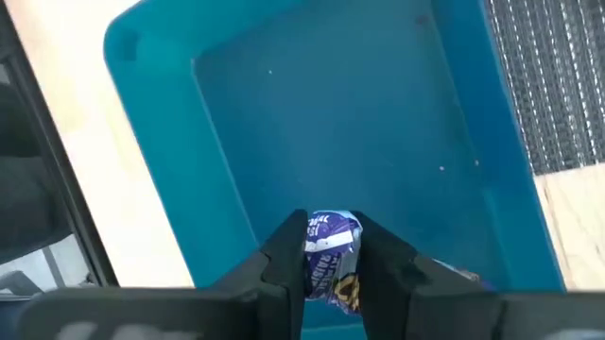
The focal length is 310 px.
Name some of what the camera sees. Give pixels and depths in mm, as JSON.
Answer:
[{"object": "blue-wrapped granola bar", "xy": [330, 255], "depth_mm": 82}]

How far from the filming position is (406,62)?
0.187 m

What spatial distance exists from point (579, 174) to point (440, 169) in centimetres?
7.1

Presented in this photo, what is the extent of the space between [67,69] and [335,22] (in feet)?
0.876

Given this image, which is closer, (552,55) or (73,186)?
(552,55)

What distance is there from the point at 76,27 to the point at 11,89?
3.65 inches

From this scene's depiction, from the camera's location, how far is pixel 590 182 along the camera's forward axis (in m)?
0.165

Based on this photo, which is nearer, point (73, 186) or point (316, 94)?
point (316, 94)

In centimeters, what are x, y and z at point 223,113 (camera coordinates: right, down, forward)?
(-6.1, -4.2, 23.5)

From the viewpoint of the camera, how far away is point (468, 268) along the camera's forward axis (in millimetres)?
195

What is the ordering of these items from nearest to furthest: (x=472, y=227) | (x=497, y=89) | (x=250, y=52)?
(x=497, y=89) < (x=472, y=227) < (x=250, y=52)

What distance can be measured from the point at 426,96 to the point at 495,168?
2.24 inches

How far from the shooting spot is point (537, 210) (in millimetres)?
117

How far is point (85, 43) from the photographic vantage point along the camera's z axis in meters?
0.278

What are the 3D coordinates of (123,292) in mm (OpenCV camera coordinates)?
(-21, 14, 35)

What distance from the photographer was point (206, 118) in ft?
0.755

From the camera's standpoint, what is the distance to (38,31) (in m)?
0.297

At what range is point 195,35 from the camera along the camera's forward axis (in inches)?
8.20
